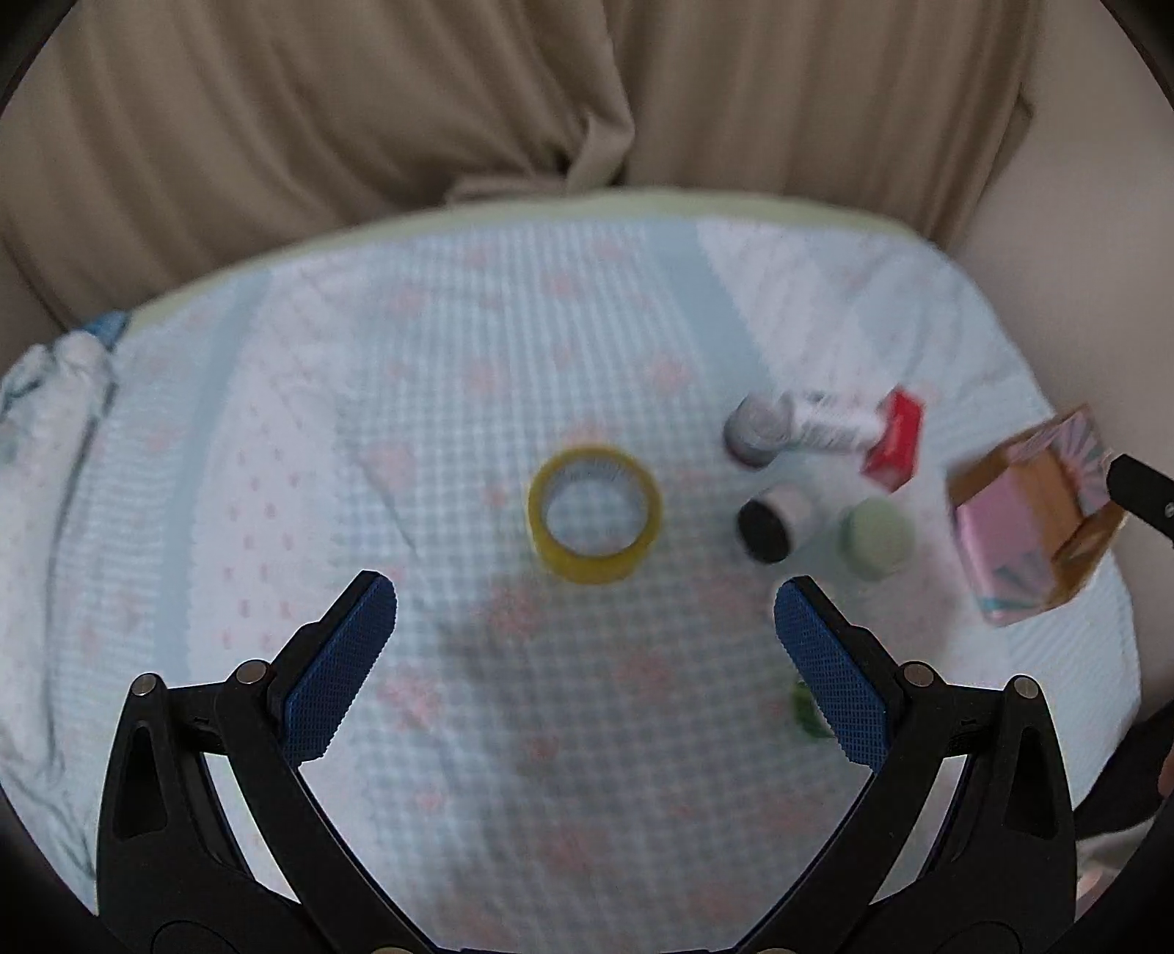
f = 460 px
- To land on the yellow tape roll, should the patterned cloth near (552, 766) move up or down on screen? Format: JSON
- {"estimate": "up"}
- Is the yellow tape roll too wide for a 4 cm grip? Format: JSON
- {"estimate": true}
